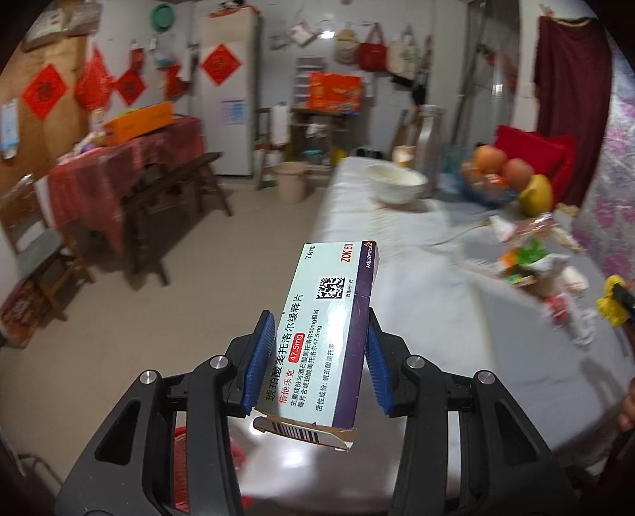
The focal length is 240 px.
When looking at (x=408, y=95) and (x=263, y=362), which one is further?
(x=408, y=95)

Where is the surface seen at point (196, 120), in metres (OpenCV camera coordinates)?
(-0.832, -0.917, 1.332)

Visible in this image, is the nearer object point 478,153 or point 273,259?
point 478,153

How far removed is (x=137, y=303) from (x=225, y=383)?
136.0cm

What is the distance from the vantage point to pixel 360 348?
0.093 m

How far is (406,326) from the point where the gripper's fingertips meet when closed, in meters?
0.141

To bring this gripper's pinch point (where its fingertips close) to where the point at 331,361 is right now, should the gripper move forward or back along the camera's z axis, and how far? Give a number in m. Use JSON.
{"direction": "back", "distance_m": 0.040}

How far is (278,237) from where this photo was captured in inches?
61.27

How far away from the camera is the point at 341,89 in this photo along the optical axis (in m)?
1.633

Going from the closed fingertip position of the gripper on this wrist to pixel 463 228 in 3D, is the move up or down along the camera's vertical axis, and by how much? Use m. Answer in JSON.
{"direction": "up", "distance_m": 0.083}

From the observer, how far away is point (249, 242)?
1.503 meters

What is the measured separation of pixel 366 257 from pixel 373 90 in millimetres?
2363

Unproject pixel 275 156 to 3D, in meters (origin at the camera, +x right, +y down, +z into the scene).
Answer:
(-0.373, -0.853, 1.997)

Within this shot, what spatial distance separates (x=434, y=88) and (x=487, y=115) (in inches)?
24.36

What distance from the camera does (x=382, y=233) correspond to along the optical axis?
0.365 meters

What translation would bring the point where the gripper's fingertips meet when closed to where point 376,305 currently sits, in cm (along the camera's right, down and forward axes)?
(6.3, 1.9, 12.3)

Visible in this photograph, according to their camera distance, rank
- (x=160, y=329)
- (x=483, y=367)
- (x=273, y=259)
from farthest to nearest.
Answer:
(x=273, y=259) → (x=160, y=329) → (x=483, y=367)

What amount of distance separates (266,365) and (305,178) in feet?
6.265

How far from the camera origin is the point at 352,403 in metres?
0.078

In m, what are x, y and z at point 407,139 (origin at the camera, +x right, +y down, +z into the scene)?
(0.847, -1.086, 2.026)

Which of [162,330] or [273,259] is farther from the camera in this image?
[273,259]

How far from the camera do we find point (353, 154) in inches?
84.54

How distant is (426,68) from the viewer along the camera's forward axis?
158.6cm

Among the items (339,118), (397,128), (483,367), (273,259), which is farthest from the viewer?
(397,128)

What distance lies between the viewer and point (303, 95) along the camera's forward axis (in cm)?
182.7

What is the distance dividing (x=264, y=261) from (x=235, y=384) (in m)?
1.330

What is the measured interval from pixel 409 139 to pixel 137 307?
2.473 m
